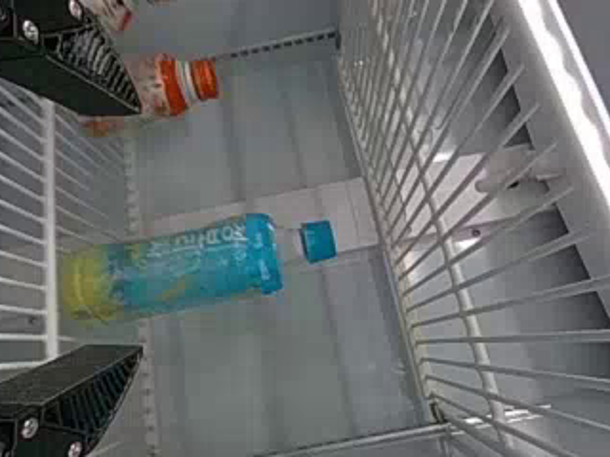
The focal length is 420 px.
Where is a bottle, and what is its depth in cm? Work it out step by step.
Position in the image: (178, 271)
Opposite edges: (62, 290), (334, 240)
Size in pixels = √((334 - 62)² + (290 - 240)²) = 277 px
Real size ≈ 20.1 cm
Distance from the camera = focal length · real size / size in pixels = 420 · 20.1 / 277 = 30.5 cm
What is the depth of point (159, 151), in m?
0.522
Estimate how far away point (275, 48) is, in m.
0.528
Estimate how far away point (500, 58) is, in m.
0.525
